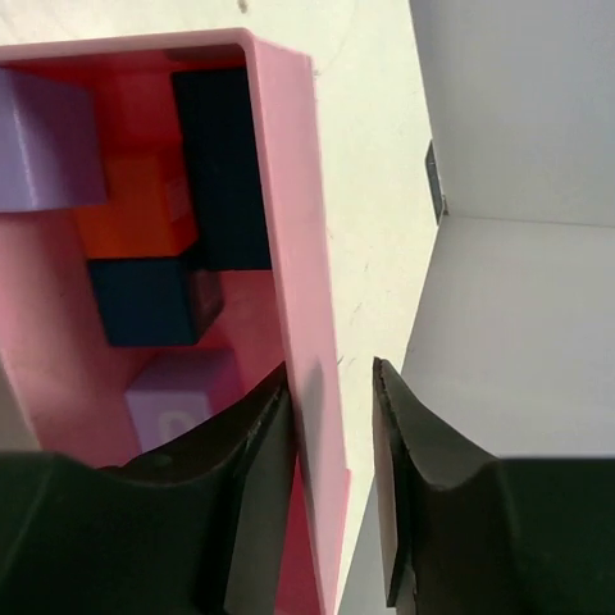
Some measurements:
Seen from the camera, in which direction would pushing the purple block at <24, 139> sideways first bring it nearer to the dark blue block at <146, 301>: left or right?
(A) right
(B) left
(A)
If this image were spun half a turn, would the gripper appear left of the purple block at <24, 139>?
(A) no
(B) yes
(B)
